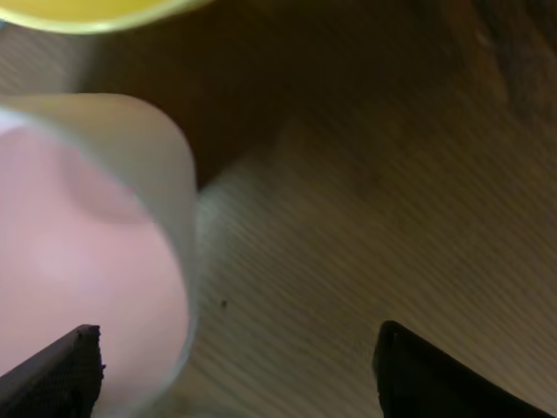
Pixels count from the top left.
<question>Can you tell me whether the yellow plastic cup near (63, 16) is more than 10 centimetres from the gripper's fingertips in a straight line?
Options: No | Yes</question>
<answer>No</answer>
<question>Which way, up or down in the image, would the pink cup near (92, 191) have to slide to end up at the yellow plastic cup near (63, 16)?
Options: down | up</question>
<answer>up</answer>
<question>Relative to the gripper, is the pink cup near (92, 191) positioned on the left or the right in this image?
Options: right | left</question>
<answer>left</answer>
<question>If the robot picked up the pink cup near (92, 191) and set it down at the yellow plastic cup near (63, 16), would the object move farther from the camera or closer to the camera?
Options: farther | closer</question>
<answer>closer</answer>
